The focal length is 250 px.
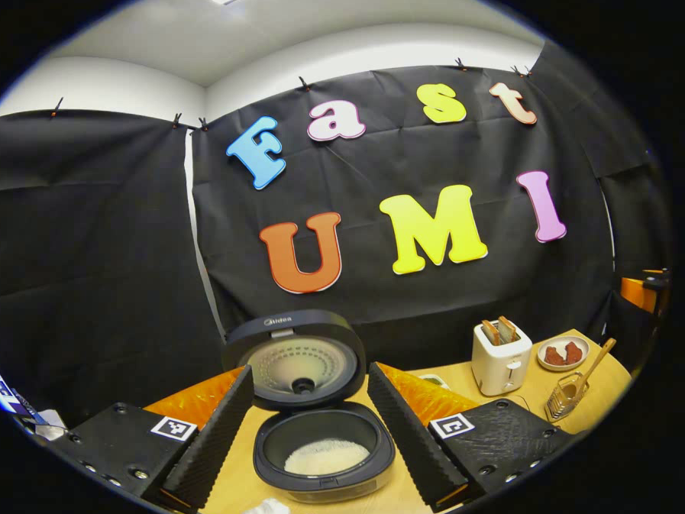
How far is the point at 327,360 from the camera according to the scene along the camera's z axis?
33.9cm

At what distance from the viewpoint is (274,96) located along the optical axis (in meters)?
0.883

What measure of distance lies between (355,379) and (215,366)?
79.4 cm

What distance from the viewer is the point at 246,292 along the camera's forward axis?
911mm

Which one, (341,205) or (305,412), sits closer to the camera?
(305,412)

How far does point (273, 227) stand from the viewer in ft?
2.933

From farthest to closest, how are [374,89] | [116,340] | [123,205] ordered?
[374,89] → [123,205] → [116,340]

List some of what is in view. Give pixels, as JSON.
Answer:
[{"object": "spoon", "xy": [593, 363]}, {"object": "rice cooker", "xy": [318, 412]}, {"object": "pot", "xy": [326, 457]}]

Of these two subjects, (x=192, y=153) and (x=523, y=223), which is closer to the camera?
(x=523, y=223)

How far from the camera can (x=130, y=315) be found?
0.575 m

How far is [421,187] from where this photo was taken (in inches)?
30.51

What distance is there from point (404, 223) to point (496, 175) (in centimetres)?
40.9

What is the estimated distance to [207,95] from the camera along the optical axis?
4.091 ft

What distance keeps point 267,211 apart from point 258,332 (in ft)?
2.371

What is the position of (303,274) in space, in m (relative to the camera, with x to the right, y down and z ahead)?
(-0.139, 0.072, 0.866)

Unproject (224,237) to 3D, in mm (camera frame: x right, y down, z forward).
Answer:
(-496, -97, 939)

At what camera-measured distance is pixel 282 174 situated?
2.932ft

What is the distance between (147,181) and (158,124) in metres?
0.383
